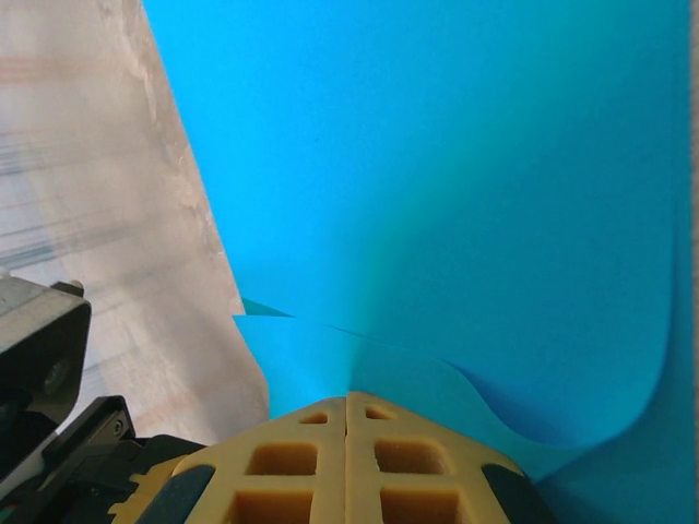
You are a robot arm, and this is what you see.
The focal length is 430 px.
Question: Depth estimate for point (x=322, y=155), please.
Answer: 71 mm.

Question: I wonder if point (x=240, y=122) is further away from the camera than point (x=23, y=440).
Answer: No.

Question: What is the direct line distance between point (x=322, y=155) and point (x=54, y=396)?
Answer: 110 mm.

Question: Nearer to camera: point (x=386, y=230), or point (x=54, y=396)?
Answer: Point (x=386, y=230).

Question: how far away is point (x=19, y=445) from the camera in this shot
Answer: 114 mm.

